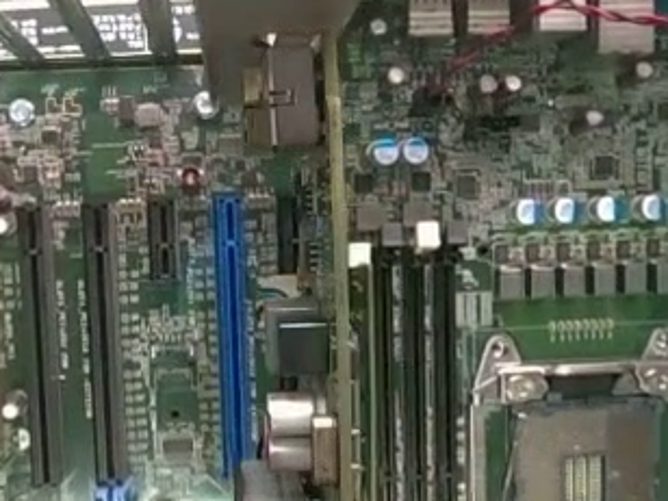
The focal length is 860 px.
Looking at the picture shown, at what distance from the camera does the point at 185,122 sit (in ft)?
0.885

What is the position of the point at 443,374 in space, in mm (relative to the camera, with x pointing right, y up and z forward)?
(35, -40, 282)

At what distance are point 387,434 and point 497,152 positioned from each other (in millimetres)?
98

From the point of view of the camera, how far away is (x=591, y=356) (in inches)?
11.49

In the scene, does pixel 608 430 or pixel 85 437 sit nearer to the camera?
pixel 85 437

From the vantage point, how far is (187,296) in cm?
27.1

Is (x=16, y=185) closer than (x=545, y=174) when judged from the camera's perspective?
Yes

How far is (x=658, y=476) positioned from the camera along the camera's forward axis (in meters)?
0.295

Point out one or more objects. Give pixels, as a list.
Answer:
- gpu (330, 417)

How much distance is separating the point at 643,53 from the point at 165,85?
14.3 centimetres

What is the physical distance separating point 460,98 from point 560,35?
1.37 inches

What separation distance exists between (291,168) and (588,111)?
94mm

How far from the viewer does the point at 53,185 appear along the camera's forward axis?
0.866 ft

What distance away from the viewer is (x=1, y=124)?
10.27 inches

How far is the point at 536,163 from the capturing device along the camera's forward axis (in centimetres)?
28.8

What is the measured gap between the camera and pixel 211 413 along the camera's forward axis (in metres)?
0.273

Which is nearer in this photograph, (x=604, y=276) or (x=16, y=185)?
(x=16, y=185)

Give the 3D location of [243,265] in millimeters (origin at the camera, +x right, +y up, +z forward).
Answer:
(-29, -5, 272)
